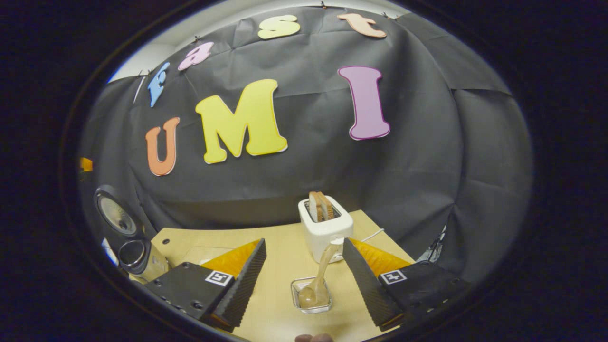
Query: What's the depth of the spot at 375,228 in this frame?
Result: 51.7cm
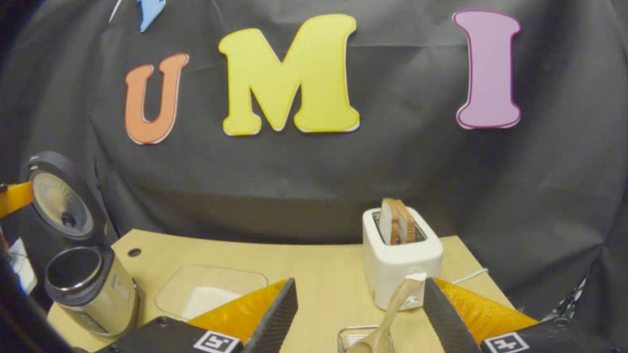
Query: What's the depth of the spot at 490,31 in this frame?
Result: 38.6cm
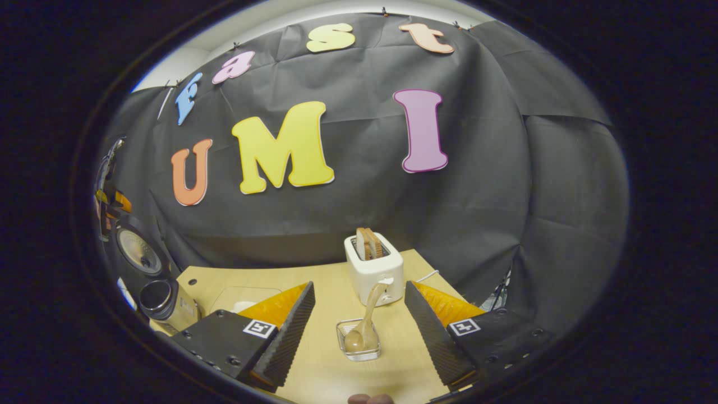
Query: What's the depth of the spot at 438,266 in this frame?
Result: 67.4cm
